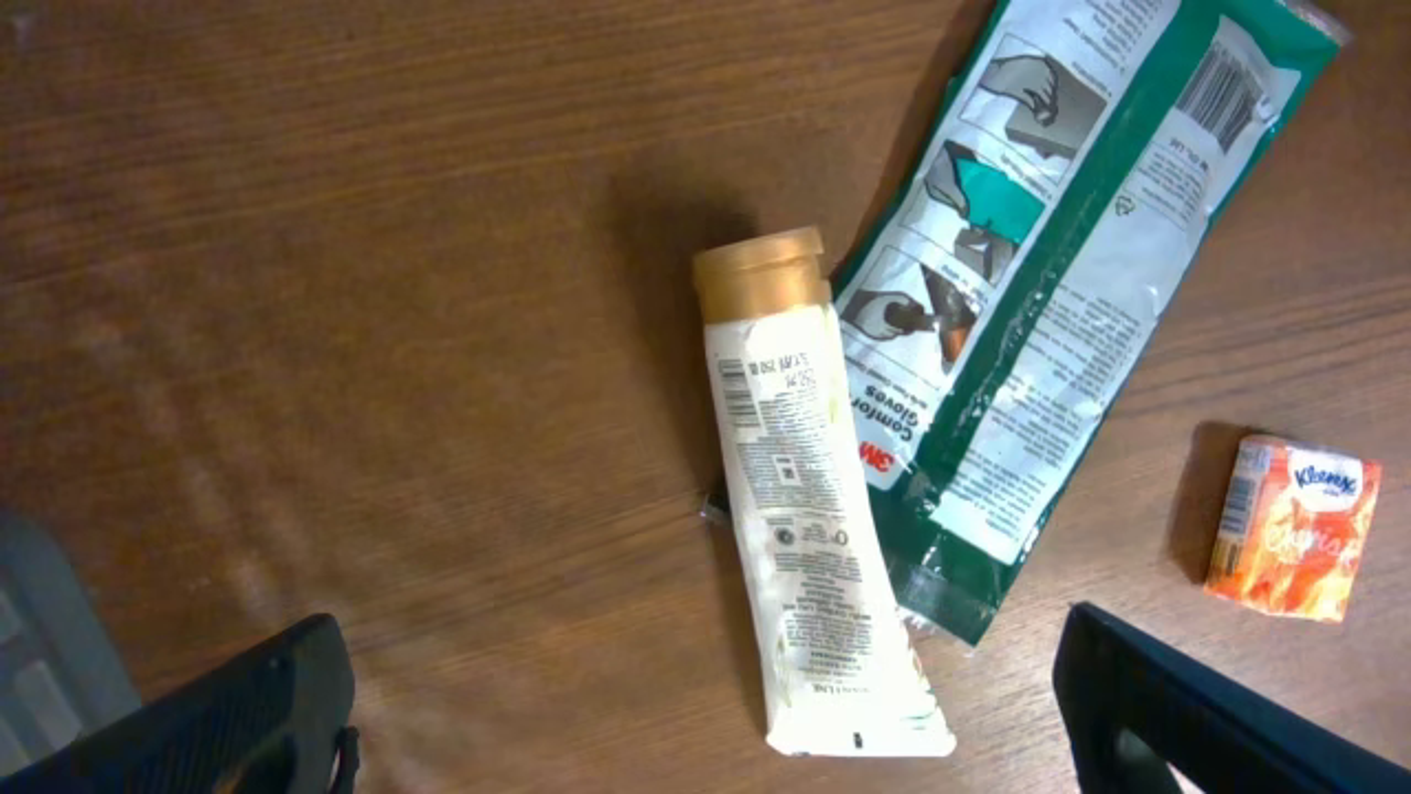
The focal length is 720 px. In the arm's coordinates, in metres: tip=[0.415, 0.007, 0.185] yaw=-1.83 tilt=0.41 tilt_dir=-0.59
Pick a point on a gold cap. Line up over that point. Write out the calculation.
Gold cap: pixel (757, 274)
Going straight down, the gripper lands at: (637, 446)
Gap right in the picture ~ 0.038 m
Gap up in the picture ~ 0.065 m
Picture right, in the arm's axes = (cos(yaw), sin(yaw)) = (cos(-1.83), sin(-1.83)) = (-0.256, -0.967)
Picture up, in the arm's axes = (-sin(yaw), cos(yaw)) = (0.967, -0.256)
Move = gap right * picture right + gap up * picture up = 0.038 * (-0.256, -0.967) + 0.065 * (0.967, -0.256) = (0.053, -0.053) m
Goal = tip + move = (0.415, 0.007) + (0.053, -0.053) = (0.468, -0.046) m
Length of the move = sqrt(0.053**2 + (-0.053)**2) = 0.075 m
Already lined up (within 0.02 m)? 0.075 >= 0.02, so no
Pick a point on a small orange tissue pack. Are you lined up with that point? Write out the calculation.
Small orange tissue pack: pixel (1301, 499)
Going straight down, the gripper lands at: (637, 446)
Gap right in the picture ~ 0.289 m
Gap up in the picture ~ -0.023 m
Picture right, in the arm's axes = (cos(yaw), sin(yaw)) = (cos(-1.83), sin(-1.83)) = (-0.256, -0.967)
Picture up, in the arm's axes = (-sin(yaw), cos(yaw)) = (0.967, -0.256)
Move = gap right * picture right + gap up * picture up = 0.289 * (-0.256, -0.967) + (-0.023) * (0.967, -0.256) = (-0.096, -0.274) m
Goal = tip + move = (0.415, 0.007) + (-0.096, -0.274) = (0.319, -0.267) m
Length of the move = sqrt((-0.096)**2 + (-0.274)**2) = 0.290 m
Lined up (within 0.02 m)? 0.290 >= 0.02, so no
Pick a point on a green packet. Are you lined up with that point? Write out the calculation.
Green packet: pixel (1125, 100)
Going straight down, the gripper lands at: (637, 446)
Gap right in the picture ~ 0.196 m
Gap up in the picture ~ 0.143 m
Picture right, in the arm's axes = (cos(yaw), sin(yaw)) = (cos(-1.83), sin(-1.83)) = (-0.256, -0.967)
Picture up, in the arm's axes = (-sin(yaw), cos(yaw)) = (0.967, -0.256)
Move = gap right * picture right + gap up * picture up = 0.196 * (-0.256, -0.967) + 0.143 * (0.967, -0.256) = (0.088, -0.226) m
Goal = tip + move = (0.415, 0.007) + (0.088, -0.226) = (0.503, -0.219) m
Length of the move = sqrt(0.088**2 + (-0.226)**2) = 0.243 m
Lined up (within 0.02 m)? 0.243 >= 0.02, so no
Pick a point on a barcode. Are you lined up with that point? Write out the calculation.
Barcode: pixel (1222, 91)
Going straight down, the gripper lands at: (637, 446)
Gap right in the picture ~ 0.241 m
Gap up in the picture ~ 0.150 m
Picture right, in the arm's axes = (cos(yaw), sin(yaw)) = (cos(-1.83), sin(-1.83)) = (-0.256, -0.967)
Picture up, in the arm's axes = (-sin(yaw), cos(yaw)) = (0.967, -0.256)
Move = gap right * picture right + gap up * picture up = 0.241 * (-0.256, -0.967) + 0.150 * (0.967, -0.256) = (0.083, -0.271) m
Goal = tip + move = (0.415, 0.007) + (0.083, -0.271) = (0.498, -0.264) m
Length of the move = sqrt(0.083**2 + (-0.271)**2) = 0.283 m
Lined up (within 0.02 m)? 0.283 >= 0.02, so no
